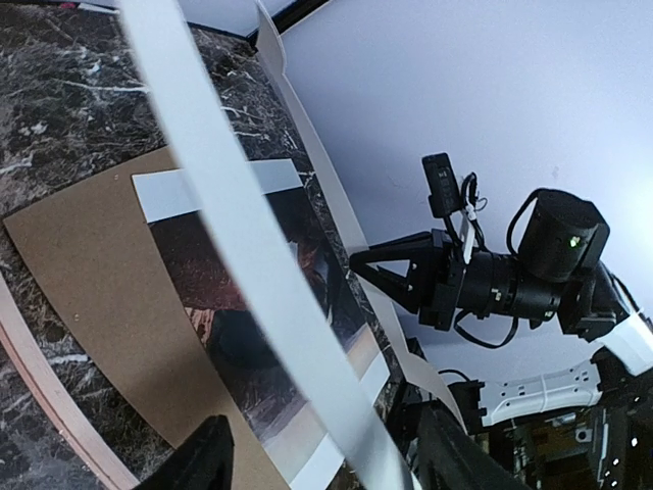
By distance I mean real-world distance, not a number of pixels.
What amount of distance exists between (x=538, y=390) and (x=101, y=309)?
55.8 centimetres

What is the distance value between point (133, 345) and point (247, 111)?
15.18 inches

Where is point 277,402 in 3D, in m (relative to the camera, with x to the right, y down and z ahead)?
(-0.043, 0.164, 0.343)

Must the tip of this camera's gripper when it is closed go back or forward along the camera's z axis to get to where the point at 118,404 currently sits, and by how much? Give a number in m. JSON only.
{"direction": "forward", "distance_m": 0.123}

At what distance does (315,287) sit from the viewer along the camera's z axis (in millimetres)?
479

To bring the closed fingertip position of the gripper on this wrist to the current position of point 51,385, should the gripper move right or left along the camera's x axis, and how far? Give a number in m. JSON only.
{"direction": "left", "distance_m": 0.171}

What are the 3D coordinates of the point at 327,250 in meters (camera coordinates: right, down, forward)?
(0.014, 0.006, 0.540)

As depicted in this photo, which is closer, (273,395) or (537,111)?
(273,395)

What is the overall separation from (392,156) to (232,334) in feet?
1.495

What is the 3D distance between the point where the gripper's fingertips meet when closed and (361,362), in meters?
0.433

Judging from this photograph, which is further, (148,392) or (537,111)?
(537,111)

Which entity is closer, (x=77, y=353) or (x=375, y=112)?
(x=77, y=353)

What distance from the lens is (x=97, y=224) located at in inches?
9.81

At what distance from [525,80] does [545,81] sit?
3.7 cm

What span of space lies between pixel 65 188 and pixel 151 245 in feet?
0.306

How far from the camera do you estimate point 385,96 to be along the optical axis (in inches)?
23.81

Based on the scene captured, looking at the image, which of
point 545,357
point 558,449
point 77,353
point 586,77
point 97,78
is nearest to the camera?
point 77,353

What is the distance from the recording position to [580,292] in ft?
0.841

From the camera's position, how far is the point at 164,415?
23.9 cm

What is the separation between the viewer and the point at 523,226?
1.853 feet

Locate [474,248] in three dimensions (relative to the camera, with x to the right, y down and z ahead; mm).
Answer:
(143, 2, 298)

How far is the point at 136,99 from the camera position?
12.85 inches

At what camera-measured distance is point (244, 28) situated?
58.2 centimetres

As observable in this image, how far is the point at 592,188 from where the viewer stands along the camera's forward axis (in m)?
0.496

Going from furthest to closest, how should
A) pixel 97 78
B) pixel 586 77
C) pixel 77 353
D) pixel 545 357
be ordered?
pixel 545 357 → pixel 586 77 → pixel 97 78 → pixel 77 353

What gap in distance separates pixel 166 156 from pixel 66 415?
0.264m

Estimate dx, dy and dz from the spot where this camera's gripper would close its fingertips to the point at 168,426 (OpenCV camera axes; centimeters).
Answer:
(-12.2, 9.0, 14.6)
